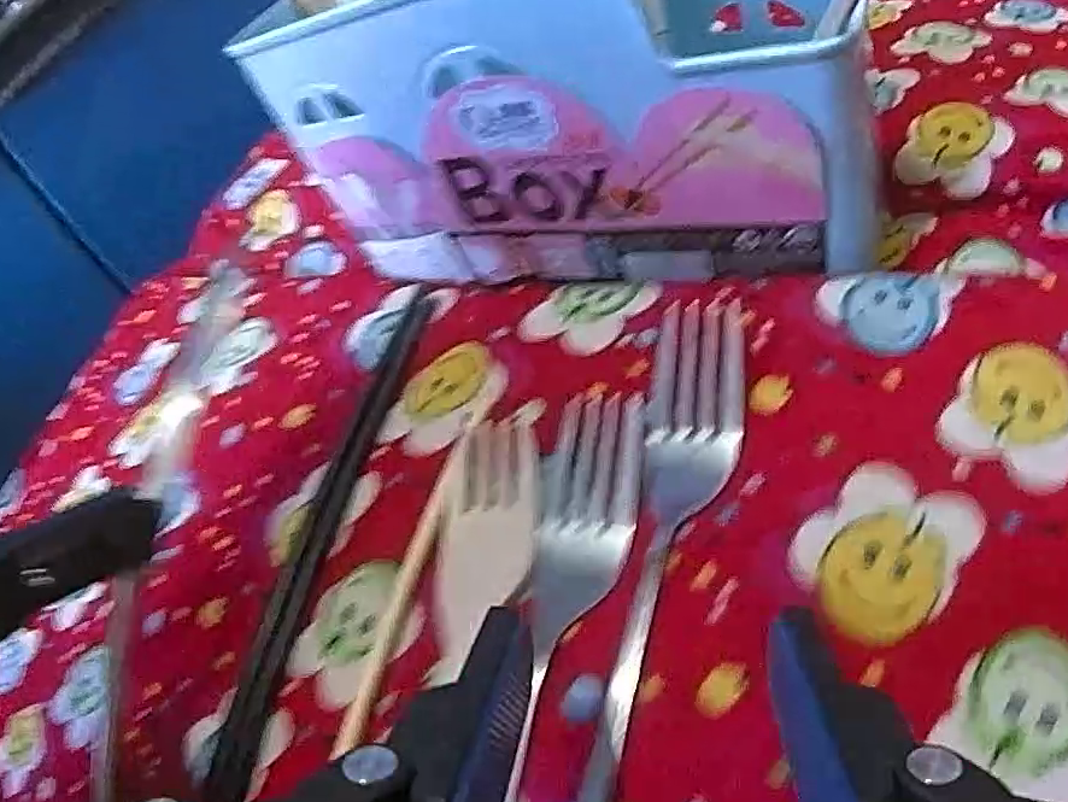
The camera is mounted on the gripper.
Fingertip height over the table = 2.3 cm
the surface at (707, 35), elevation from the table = 4.7 cm
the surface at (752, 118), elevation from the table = 4.9 cm
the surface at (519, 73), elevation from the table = 7.2 cm
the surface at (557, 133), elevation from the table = 5.2 cm
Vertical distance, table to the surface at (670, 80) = 6.3 cm
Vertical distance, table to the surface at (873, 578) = 0.0 cm
